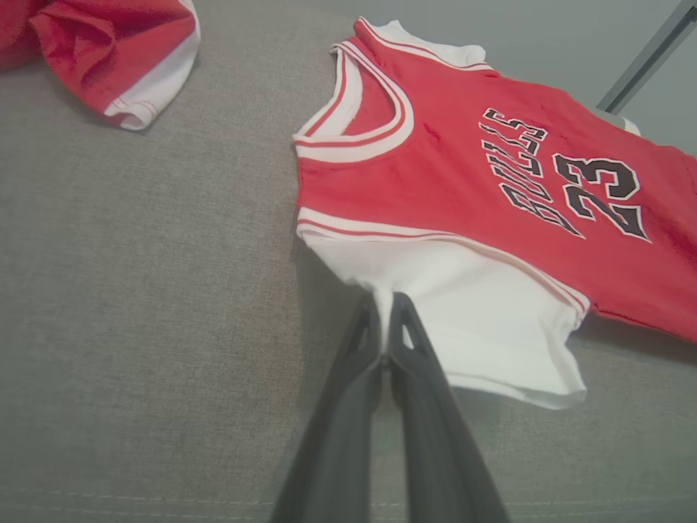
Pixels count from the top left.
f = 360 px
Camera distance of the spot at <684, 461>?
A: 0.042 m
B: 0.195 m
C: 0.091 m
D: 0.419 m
B
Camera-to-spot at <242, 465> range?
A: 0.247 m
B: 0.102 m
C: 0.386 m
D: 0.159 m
D
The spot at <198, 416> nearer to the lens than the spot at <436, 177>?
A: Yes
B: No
A
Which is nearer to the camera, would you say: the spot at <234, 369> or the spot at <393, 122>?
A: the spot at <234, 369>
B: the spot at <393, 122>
A
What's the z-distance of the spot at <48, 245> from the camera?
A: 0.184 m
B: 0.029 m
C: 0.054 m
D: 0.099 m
A
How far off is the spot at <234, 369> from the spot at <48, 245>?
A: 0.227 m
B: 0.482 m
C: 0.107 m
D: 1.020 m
C
